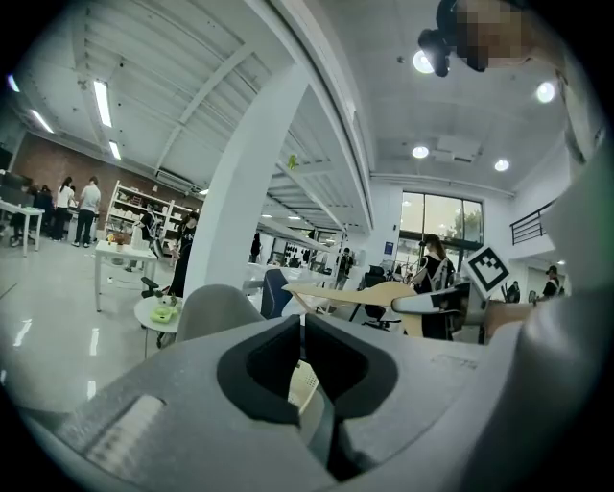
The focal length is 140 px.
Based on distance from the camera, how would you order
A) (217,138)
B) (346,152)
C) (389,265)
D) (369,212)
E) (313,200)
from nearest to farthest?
(313,200) → (346,152) → (217,138) → (369,212) → (389,265)

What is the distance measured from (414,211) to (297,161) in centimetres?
500.8

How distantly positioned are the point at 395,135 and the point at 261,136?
16.870ft

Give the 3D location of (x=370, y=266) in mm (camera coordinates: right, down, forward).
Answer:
(1120, 371, 2265)

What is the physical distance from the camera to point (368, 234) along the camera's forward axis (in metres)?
5.02

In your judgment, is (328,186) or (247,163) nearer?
(247,163)

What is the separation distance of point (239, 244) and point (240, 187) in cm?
26.7

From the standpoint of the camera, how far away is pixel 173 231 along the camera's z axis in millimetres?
3979

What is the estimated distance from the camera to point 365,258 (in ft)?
16.47

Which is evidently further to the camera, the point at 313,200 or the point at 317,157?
the point at 317,157

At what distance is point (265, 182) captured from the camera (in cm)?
72.6

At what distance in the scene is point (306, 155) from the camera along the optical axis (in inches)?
86.11

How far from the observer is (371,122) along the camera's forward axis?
10.849 feet

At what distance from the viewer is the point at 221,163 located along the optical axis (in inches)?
26.94

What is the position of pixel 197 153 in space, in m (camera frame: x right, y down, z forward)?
(-2.293, -1.972, 2.420)

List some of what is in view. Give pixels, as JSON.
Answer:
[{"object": "white ceiling", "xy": [451, 115]}]

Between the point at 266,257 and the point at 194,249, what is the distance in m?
5.94

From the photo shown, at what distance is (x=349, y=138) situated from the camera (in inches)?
64.19
